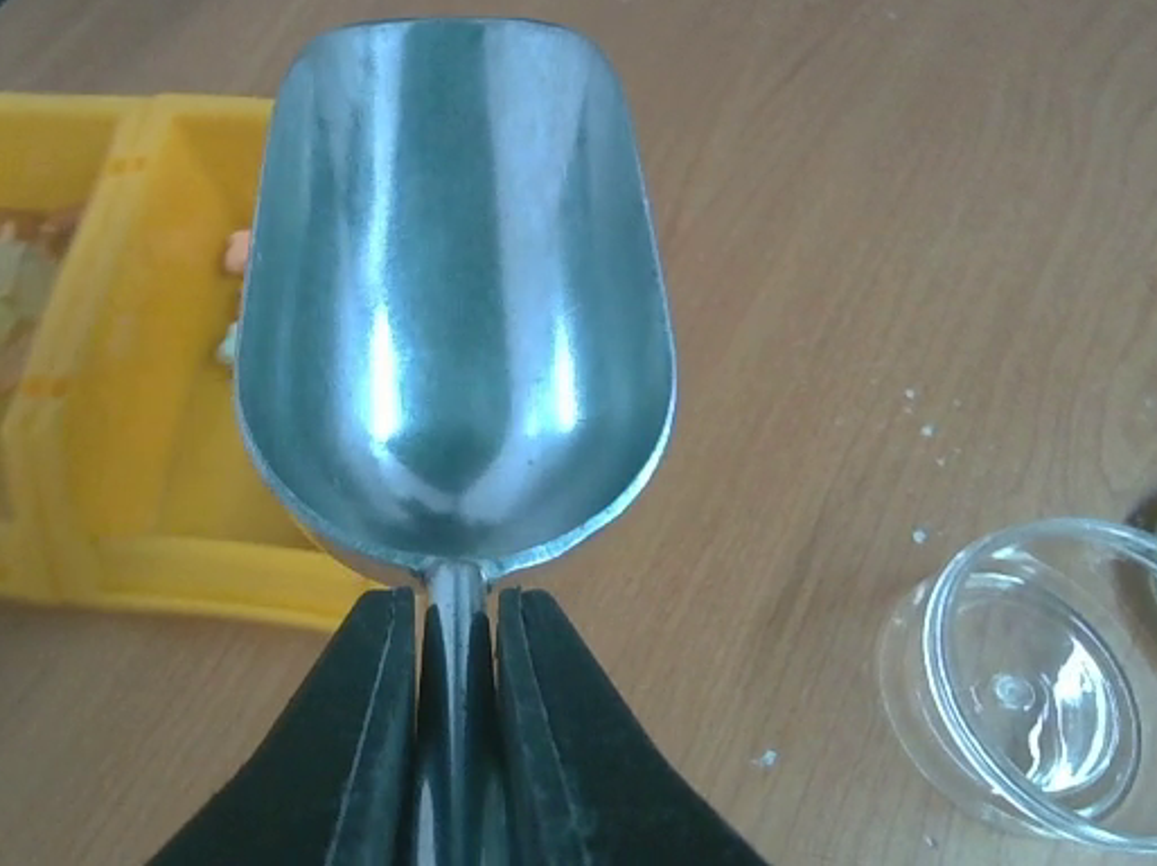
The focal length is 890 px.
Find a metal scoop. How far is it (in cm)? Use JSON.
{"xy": [456, 357], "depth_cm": 13.9}
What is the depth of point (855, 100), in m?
0.404
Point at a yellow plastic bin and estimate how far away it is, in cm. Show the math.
Position in the image: (161, 517)
Edge pixels: (127, 181), (214, 612)
Apparent size = √((214 - 127)² + (612 - 181)²) = 440 px
Real size ≈ 15.1 cm
Depth = focal length · real size / apparent size = 890 · 15.1 / 440 = 30.5 cm
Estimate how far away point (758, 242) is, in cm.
37.2
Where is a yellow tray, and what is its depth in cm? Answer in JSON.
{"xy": [95, 488], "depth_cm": 28.9}
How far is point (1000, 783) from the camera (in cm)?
22.8
